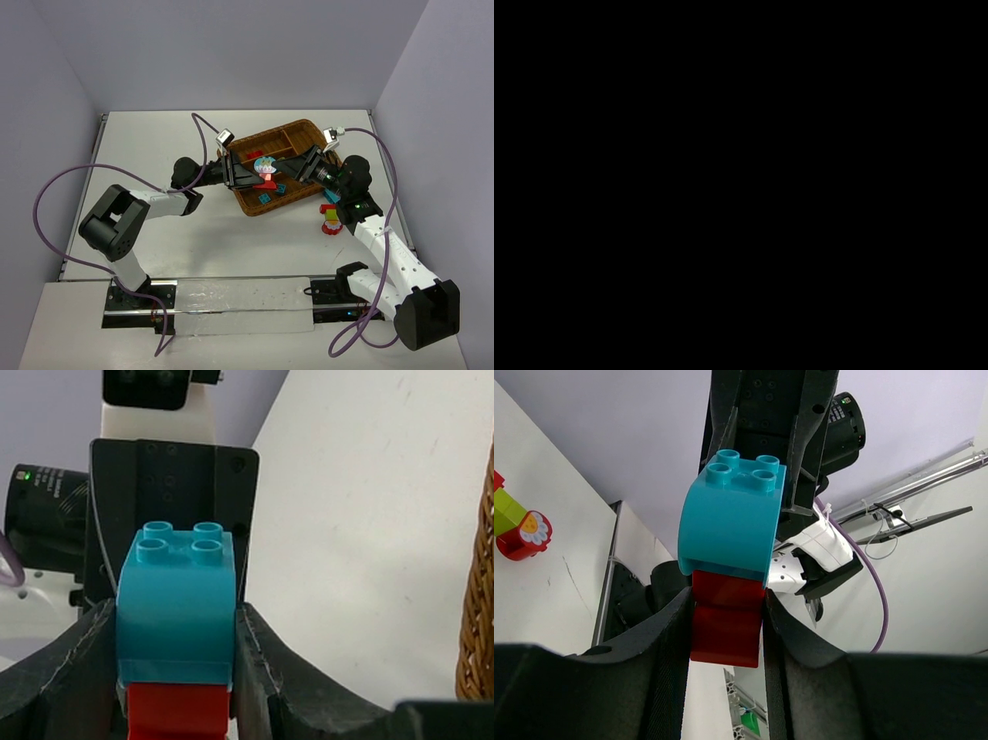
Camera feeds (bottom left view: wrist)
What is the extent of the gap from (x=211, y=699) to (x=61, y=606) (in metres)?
0.249

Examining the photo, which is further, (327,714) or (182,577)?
(182,577)

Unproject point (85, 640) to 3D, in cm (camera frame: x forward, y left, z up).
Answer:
(10.5, 3.4, -1.8)

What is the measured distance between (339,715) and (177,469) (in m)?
0.188

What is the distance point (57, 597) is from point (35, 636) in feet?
0.156

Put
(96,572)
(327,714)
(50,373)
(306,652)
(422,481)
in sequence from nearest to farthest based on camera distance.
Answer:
(327,714), (96,572), (422,481), (306,652), (50,373)

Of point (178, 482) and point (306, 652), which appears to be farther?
point (306, 652)

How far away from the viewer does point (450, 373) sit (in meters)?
0.527

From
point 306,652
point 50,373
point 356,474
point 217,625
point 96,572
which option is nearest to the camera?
point 217,625

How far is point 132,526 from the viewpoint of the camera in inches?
8.86

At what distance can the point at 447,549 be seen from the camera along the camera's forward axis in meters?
0.455

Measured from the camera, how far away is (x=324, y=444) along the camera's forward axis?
66.6cm

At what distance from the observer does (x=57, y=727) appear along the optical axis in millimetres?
79

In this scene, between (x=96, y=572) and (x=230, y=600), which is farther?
(x=96, y=572)

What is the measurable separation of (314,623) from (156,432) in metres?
0.356

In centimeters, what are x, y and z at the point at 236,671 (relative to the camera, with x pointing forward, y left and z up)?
(12.7, 0.3, -2.8)

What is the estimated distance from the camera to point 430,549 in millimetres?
470

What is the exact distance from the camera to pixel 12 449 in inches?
28.49

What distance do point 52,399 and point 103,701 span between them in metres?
0.712

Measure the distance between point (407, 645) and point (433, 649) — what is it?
2.6 cm

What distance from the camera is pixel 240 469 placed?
0.246 meters

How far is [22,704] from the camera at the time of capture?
7.0 centimetres

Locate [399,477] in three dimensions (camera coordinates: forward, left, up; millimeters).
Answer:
(535, -152, 78)
